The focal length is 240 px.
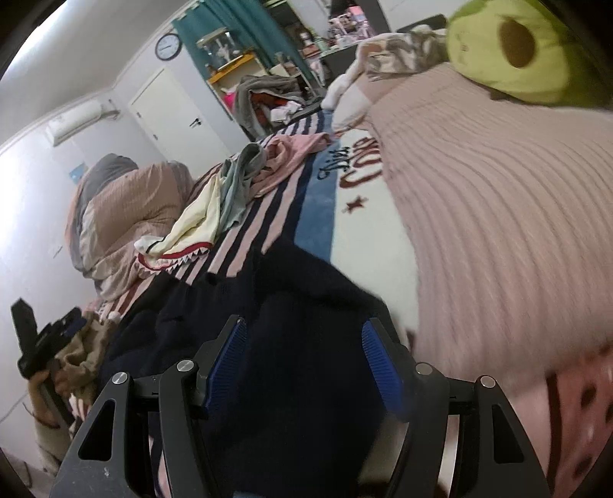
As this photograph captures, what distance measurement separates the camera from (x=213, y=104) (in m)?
2.43

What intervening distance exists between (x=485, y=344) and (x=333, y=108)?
1.02 meters

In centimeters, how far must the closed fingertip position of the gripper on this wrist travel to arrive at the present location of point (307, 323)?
7.7

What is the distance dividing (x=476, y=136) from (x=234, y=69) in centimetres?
287.4

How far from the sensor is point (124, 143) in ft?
7.70

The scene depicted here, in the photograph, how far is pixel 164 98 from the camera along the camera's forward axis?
91.39 inches

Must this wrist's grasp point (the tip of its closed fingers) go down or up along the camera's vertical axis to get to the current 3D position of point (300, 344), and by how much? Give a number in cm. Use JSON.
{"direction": "down", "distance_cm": 3.3}

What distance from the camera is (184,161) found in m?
3.04

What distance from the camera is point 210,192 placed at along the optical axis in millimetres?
558

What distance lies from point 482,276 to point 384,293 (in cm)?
11.8

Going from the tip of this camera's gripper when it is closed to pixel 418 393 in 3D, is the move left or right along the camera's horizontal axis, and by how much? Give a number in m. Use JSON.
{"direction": "right", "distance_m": 0.036}

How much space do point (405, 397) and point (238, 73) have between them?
3031 millimetres

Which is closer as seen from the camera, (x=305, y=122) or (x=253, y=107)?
(x=305, y=122)

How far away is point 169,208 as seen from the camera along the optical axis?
76.1 centimetres

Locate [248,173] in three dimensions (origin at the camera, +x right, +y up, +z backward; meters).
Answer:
(-0.127, 0.216, -0.549)

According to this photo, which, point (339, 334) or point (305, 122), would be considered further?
point (305, 122)

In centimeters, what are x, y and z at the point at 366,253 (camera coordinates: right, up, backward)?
(7.5, 0.8, -26.2)

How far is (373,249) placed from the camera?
0.26m

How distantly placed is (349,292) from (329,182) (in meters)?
0.28

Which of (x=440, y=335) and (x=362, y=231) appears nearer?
(x=440, y=335)

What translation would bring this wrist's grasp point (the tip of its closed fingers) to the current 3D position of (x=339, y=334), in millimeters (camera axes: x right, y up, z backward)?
(32, -25, -61)

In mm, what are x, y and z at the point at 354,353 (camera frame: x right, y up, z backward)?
(43, -74, -173)

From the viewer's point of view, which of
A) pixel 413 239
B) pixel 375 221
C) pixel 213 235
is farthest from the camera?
pixel 213 235

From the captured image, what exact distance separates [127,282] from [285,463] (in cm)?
75.1

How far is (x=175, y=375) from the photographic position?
67 millimetres

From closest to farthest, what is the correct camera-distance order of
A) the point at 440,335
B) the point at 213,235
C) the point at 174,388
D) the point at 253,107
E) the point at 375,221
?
1. the point at 174,388
2. the point at 440,335
3. the point at 375,221
4. the point at 213,235
5. the point at 253,107

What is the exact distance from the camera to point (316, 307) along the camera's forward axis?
0.22 m
